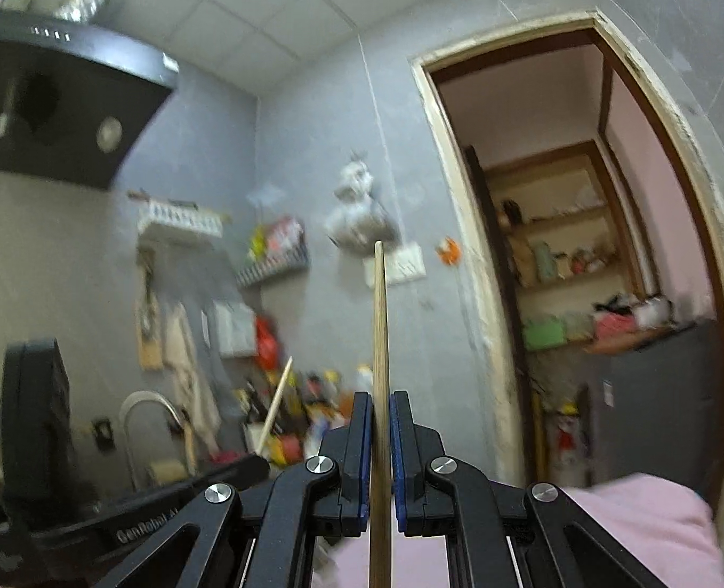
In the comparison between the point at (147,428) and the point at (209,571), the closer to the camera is the point at (209,571).
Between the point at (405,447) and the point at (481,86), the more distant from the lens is the point at (481,86).
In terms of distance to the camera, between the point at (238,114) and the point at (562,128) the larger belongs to the point at (562,128).
